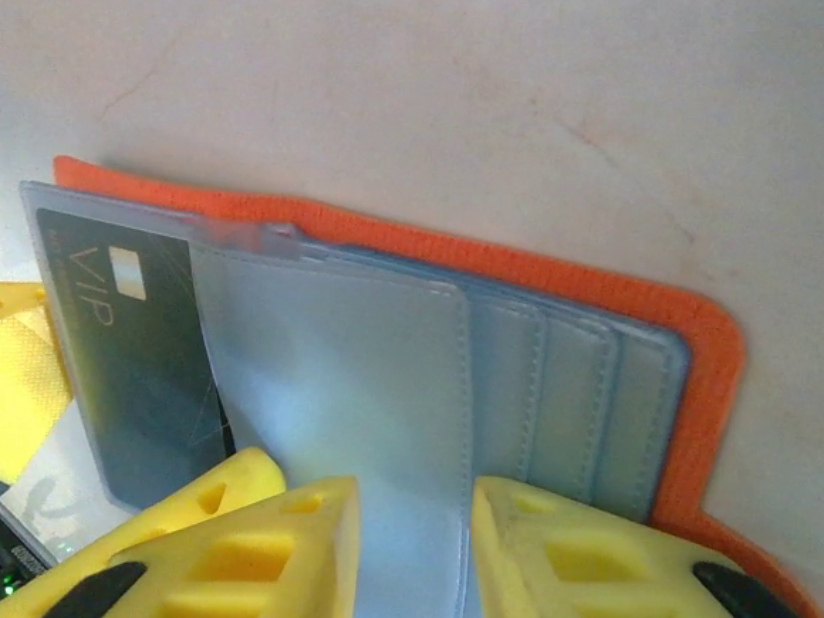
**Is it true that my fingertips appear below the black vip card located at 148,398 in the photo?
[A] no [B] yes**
B

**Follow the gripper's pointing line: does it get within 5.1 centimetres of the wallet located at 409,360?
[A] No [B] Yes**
B

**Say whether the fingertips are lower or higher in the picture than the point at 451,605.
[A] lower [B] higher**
B

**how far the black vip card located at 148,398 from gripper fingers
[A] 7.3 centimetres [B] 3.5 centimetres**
A

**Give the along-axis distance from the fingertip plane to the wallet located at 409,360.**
0.7 centimetres.

